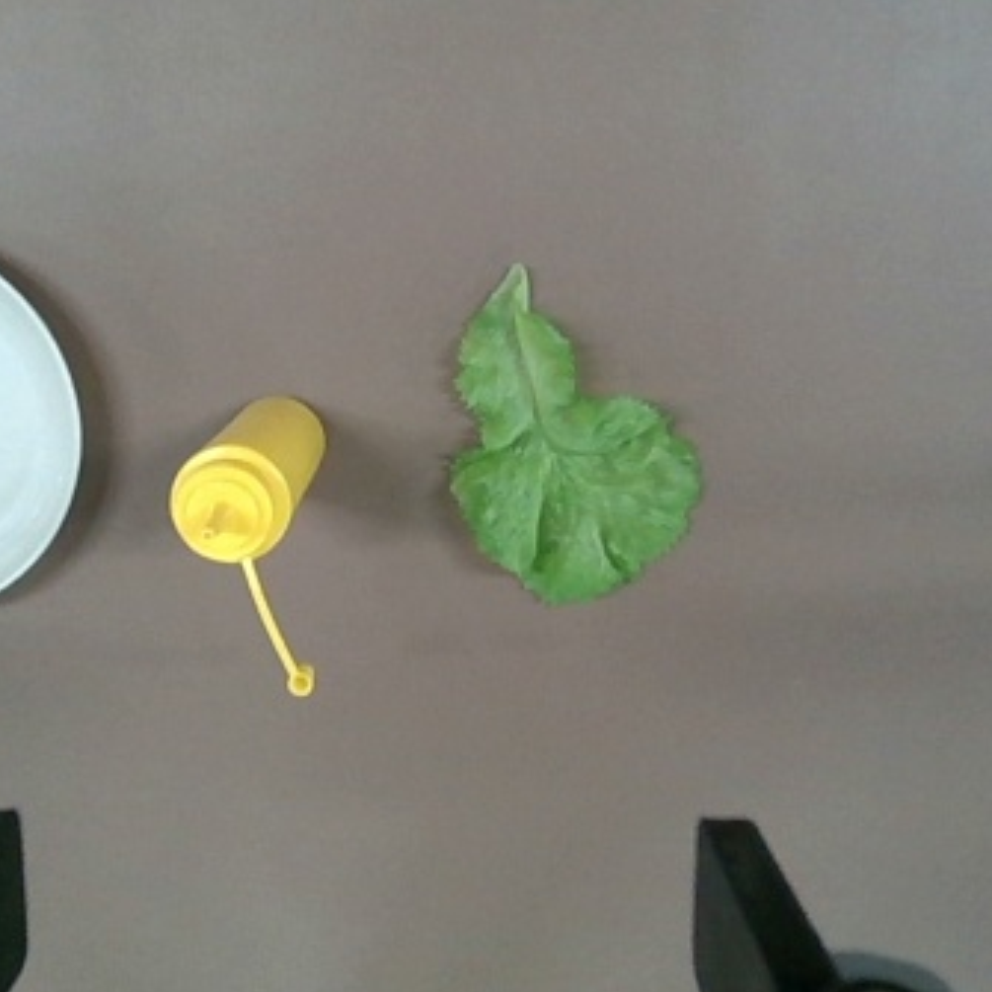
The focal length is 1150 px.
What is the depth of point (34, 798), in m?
0.63
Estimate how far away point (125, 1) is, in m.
0.55
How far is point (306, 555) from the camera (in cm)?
59.9
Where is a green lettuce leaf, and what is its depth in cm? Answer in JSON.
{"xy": [578, 484], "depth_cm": 57.5}
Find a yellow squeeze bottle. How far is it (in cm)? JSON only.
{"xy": [238, 496], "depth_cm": 43.6}
